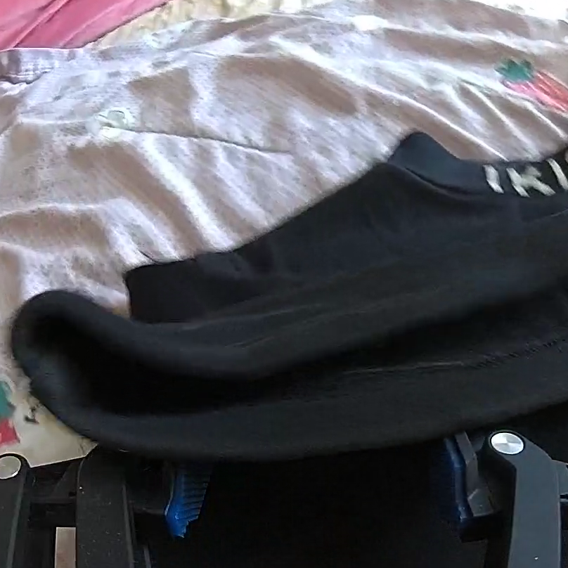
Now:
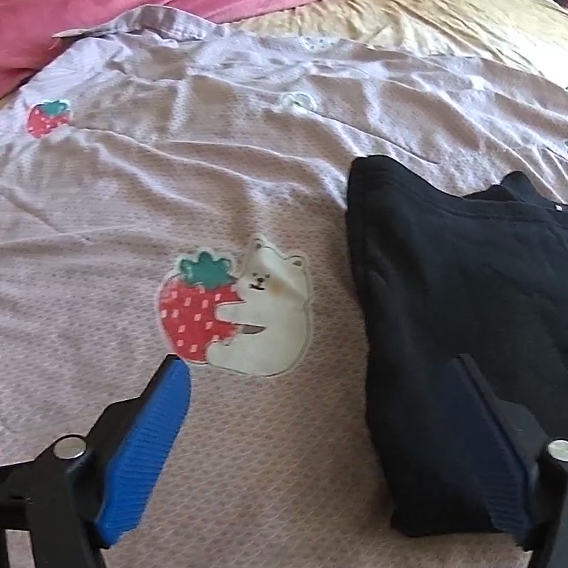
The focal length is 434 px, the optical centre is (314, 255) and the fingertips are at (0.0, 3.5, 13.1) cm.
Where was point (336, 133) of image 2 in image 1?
[142, 153]
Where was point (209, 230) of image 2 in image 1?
out of view
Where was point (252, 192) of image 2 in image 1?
[27, 278]
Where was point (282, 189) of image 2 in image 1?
[62, 261]
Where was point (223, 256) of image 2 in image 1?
out of view
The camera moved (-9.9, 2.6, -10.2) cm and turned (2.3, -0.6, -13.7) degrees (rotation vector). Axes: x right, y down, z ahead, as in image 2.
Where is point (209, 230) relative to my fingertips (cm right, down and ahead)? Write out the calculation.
In image 1: out of view, so can't triangulate
Estimated depth ≈ 27.0 cm
Right of the camera ≈ -6.7 cm
Down from the camera ≈ -1.6 cm
Offset = (right, down, depth) − fingertips = (-6.7, -1.6, 27.0) − (0.0, 3.5, 13.1) = (-6.7, -5.1, 13.9) cm
Between the fingers? no
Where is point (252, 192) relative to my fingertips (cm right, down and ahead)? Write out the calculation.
In image 1: (27, 278)
Lens distortion: too large to triangulate
Estimated depth ≈ 28.4 cm
Right of the camera = (x − centre x) × depth ÷ focal length = (252 − 314) × 28.4 ÷ 434 = -4.1 cm
Down from the camera = (y − centre y) × depth ÷ focal length = (192 − 255) × 28.4 ÷ 434 = -4.1 cm
Offset = (right, down, depth) − fingertips = (-4.1, -4.1, 28.4) − (0.0, 3.5, 13.1) = (-4.1, -7.6, 15.3) cm
Between the fingers? no
